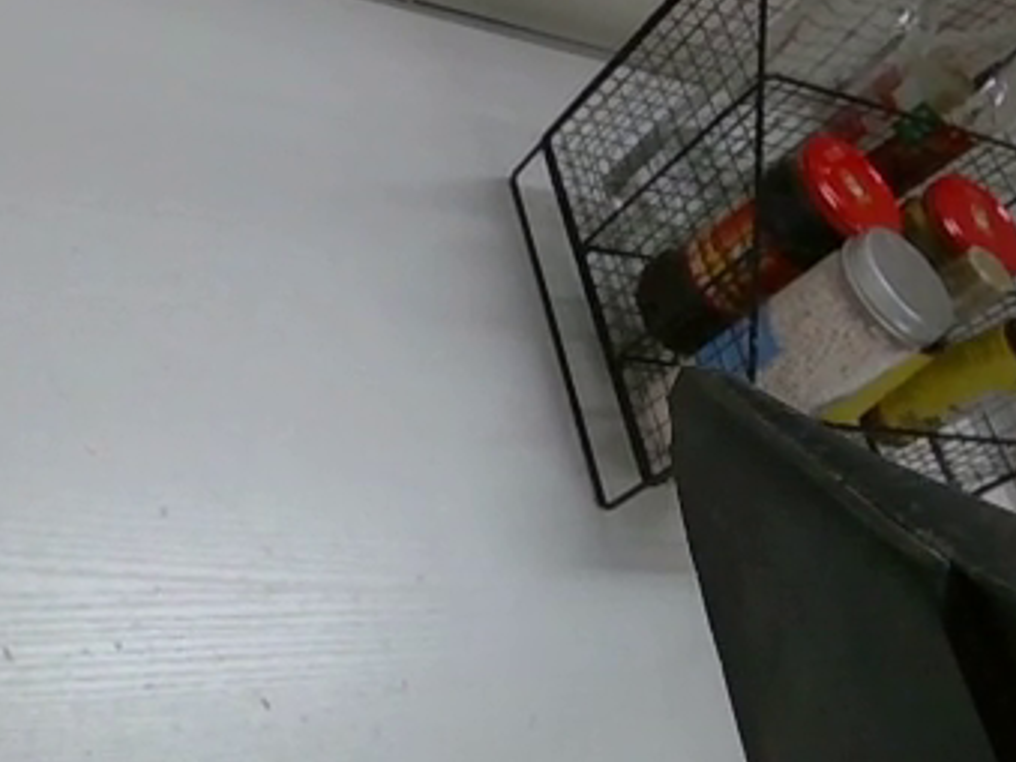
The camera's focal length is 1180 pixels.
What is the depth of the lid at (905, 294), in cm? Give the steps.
True span ≈ 5.8 cm
Edge pixels: (851, 240), (942, 331)
Span in the image = √((942 - 851)² + (331 - 240)²) = 129 px
Distance = focal length · true span / span in the image = 1180 · 5.8 / 129 = 53.1 cm
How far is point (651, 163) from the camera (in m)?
0.67
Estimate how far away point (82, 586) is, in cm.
46.9
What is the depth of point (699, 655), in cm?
59.8
